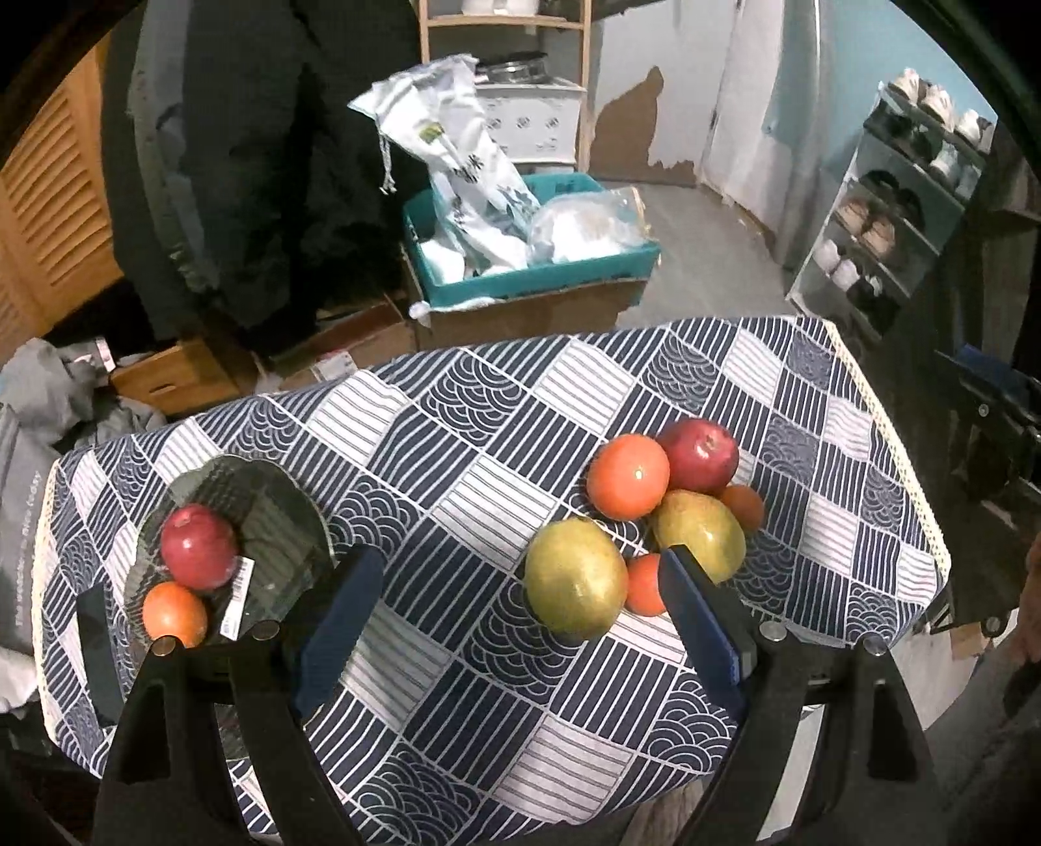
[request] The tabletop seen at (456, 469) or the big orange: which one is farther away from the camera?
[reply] tabletop
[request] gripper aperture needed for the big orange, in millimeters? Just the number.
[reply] 58
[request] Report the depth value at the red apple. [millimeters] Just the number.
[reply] 225
